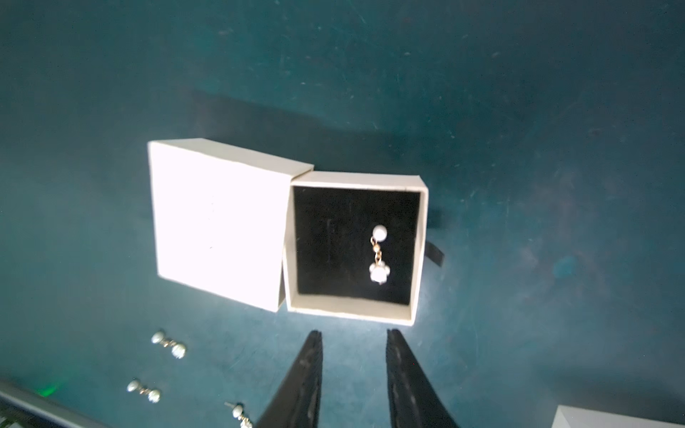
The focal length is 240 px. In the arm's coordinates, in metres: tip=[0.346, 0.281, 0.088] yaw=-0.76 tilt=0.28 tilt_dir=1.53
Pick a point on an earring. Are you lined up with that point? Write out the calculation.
Earring: at (379, 269)
Spot straight below the gripper: (365, 275)
Gap right in the picture: about 0.009 m
Gap up in the picture: about 0.006 m
Picture right, in the arm's axes = (cos(yaw), sin(yaw)) = (cos(-0.76), sin(-0.76)) = (0.725, -0.689)
Picture up, in the arm's axes = (-sin(yaw), cos(yaw)) = (0.689, 0.725)
Move = gap right * picture right + gap up * picture up = 0.009 * (0.725, -0.689) + 0.006 * (0.689, 0.725) = (0.011, -0.002) m
New position = tip + move = (0.346, 0.281) + (0.011, -0.002) = (0.357, 0.279) m
Length of the move = sqrt(0.011^2 + (-0.002)^2) = 0.011 m
Lined up (within 0.02 m)? 0.011 < 0.02, so yes
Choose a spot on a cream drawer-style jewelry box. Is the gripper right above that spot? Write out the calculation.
Cream drawer-style jewelry box: at (265, 226)
Spot straight below the gripper: (365, 275)
Gap right in the picture: about -0.054 m
Gap up in the picture: about 0.030 m
Picture right, in the arm's axes = (cos(yaw), sin(yaw)) = (cos(-0.76), sin(-0.76)) = (0.725, -0.689)
Picture up, in the arm's axes = (-sin(yaw), cos(yaw)) = (0.689, 0.725)
Move = gap right * picture right + gap up * picture up = -0.054 * (0.725, -0.689) + 0.030 * (0.689, 0.725) = (-0.018, 0.059) m
New position = tip + move = (0.346, 0.281) + (-0.018, 0.059) = (0.328, 0.340) m
Length of the move = sqrt((-0.018)^2 + 0.059^2) = 0.062 m
Lined up (within 0.02 m)? 0.062 >= 0.02, so no
